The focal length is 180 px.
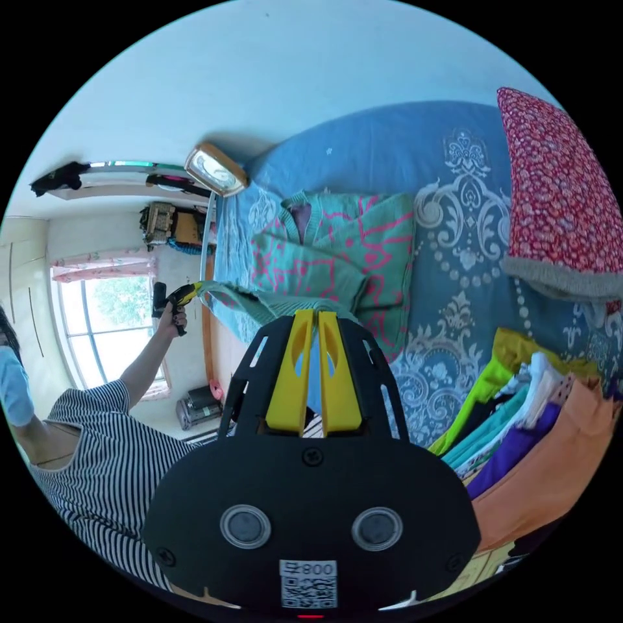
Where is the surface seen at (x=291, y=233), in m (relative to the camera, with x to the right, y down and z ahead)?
(-0.098, -0.359, 0.738)

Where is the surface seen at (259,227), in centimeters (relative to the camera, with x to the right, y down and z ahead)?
(-31.8, -51.8, 96.6)

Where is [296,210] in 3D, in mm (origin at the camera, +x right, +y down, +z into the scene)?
(-79, -461, 716)

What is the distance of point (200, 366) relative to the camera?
4.565 metres

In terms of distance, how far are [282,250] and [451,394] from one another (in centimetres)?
83.7

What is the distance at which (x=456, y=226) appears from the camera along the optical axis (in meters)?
0.351

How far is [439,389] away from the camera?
422 millimetres

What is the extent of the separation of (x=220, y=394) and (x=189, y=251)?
12.468ft

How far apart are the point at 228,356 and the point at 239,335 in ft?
9.468

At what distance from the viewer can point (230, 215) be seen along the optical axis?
1.257 m

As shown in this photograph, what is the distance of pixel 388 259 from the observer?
18.54 inches

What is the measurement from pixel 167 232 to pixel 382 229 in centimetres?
333.3

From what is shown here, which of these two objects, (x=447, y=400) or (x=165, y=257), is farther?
(x=165, y=257)

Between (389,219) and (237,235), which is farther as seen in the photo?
(237,235)

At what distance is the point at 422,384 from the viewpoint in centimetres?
45.8

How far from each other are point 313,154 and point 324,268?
557 mm

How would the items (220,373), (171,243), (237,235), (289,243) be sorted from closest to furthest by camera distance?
(289,243), (237,235), (171,243), (220,373)

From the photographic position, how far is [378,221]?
0.471m

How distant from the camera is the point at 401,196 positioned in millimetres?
404

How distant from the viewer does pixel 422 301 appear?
1.469ft

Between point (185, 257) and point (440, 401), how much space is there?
15.521ft

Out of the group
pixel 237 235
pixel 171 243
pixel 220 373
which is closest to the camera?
pixel 237 235

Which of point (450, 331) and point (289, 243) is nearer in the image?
point (450, 331)
